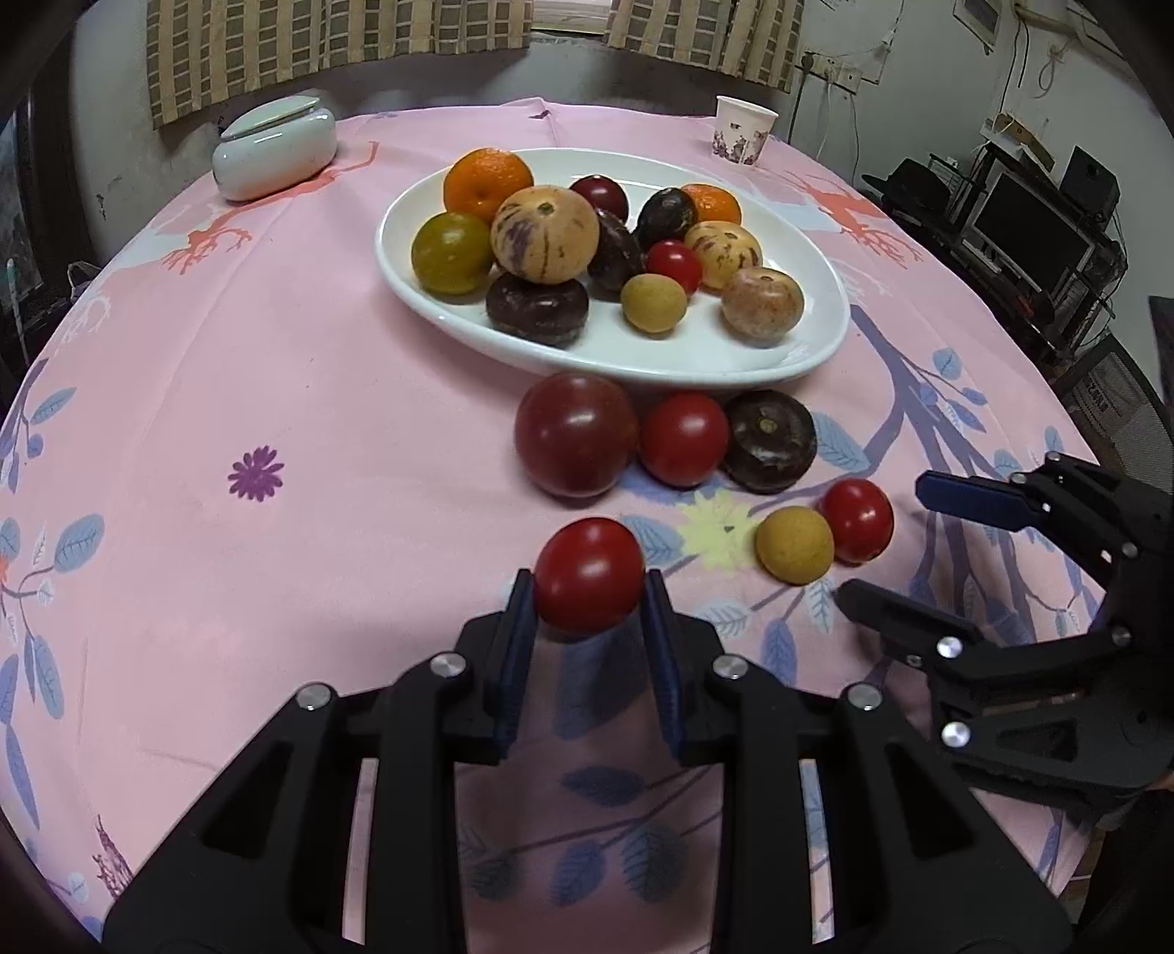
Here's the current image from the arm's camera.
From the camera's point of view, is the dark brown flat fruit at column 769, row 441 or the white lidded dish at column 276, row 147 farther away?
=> The white lidded dish is further away.
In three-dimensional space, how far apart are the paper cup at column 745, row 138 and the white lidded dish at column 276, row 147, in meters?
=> 0.480 meters or so.
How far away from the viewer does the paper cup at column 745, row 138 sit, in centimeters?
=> 37.8 centimeters.
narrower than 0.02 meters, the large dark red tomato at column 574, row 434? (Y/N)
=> N
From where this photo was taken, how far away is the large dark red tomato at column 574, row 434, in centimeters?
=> Somewhere near 13.0 centimeters.
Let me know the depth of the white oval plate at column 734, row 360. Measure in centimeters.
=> The camera is 19.6 centimeters from the white oval plate at column 734, row 360.
